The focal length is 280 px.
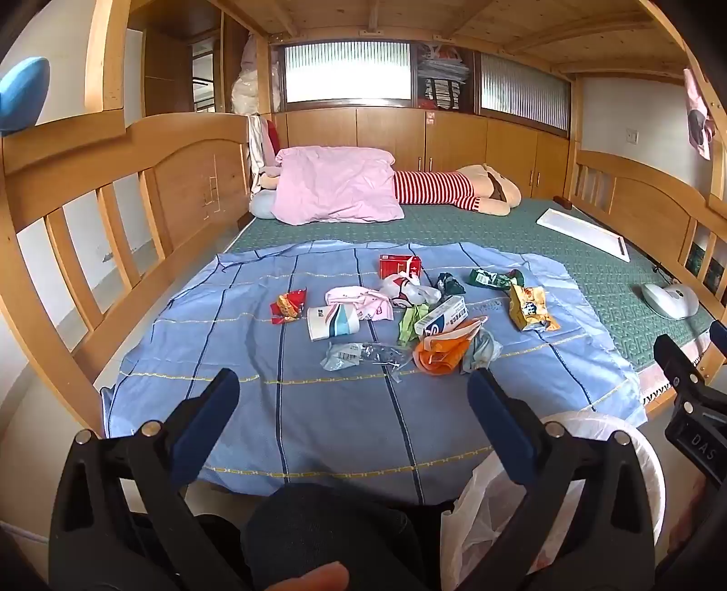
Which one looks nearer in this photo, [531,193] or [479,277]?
[479,277]

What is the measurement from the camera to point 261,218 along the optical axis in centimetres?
110.6

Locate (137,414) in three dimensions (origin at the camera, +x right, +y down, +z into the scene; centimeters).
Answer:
(-35.0, 19.9, 32.2)

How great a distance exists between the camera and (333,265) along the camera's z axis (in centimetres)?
72.2

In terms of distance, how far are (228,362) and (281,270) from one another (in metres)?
0.32

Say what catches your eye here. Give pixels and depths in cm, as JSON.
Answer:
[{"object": "paper cup", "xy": [331, 323], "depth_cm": 47.1}, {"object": "blue sheet", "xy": [317, 409], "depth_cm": 36.8}, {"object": "orange wrapper", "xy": [443, 350], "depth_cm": 38.7}, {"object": "red box", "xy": [400, 266], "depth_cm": 63.1}]

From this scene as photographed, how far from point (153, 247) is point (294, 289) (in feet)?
1.24

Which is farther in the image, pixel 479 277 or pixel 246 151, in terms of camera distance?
pixel 246 151

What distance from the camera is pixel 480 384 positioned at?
91 millimetres

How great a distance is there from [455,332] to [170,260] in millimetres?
676

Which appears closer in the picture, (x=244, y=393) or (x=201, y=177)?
(x=244, y=393)

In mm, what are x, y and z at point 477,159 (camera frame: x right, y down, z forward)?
(746, -792, 1416)

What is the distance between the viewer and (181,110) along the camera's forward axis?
192.6 cm

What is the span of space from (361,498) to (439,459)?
4.28 inches

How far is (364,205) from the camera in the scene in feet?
3.23

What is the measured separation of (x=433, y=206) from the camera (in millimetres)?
1203

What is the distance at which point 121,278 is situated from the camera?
0.44 m

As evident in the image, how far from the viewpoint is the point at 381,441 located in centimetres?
32.4
